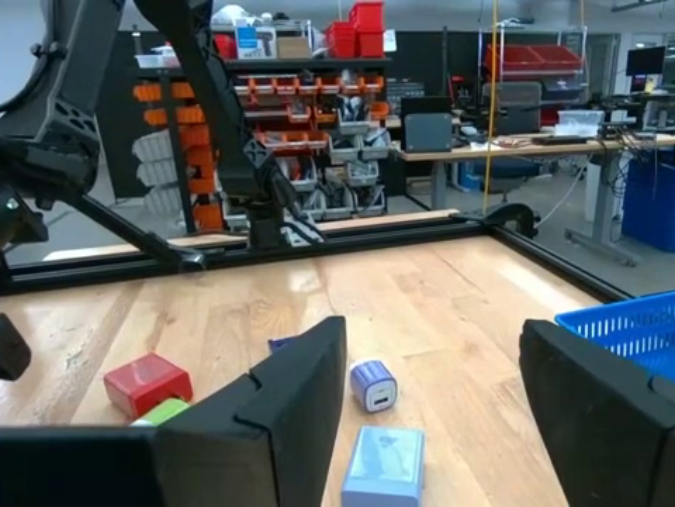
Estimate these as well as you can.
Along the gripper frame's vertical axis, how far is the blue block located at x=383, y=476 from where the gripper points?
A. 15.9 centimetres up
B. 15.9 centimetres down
B
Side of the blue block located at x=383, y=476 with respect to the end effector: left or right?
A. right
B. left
B
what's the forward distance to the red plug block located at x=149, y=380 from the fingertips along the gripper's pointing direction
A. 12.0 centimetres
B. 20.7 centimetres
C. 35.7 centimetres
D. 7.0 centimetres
B
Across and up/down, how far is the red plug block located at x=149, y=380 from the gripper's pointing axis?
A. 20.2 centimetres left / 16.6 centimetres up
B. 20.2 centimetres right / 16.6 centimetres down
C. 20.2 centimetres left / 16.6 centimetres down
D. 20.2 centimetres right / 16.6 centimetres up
C
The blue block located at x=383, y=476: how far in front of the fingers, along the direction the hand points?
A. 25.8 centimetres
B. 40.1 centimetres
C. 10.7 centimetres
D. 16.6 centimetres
C
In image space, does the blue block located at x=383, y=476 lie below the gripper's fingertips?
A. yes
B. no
A
